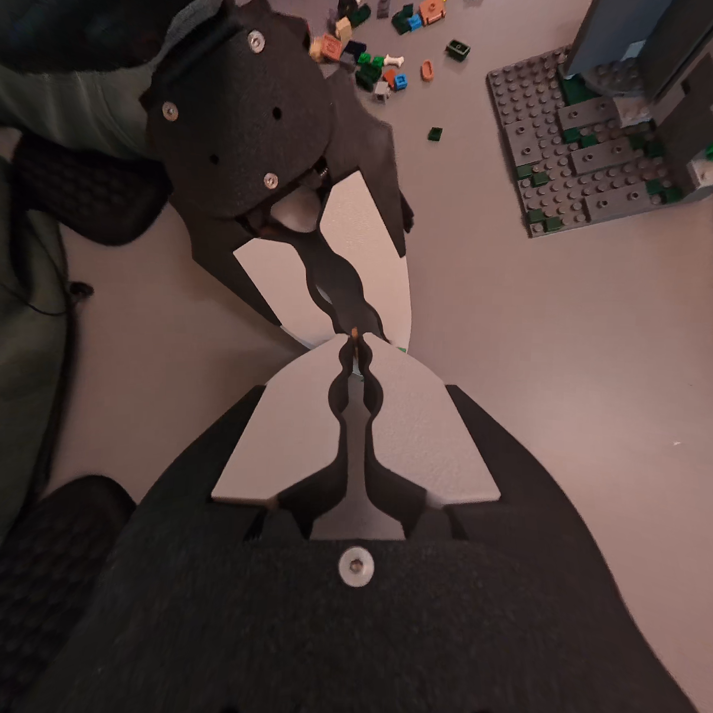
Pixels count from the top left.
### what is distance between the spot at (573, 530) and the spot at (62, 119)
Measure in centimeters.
39cm

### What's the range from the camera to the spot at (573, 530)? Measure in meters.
0.06m

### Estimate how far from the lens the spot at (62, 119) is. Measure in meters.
0.23m

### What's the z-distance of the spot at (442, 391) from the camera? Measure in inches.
4in

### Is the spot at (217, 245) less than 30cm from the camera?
Yep

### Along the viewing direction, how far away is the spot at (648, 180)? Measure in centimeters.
18cm

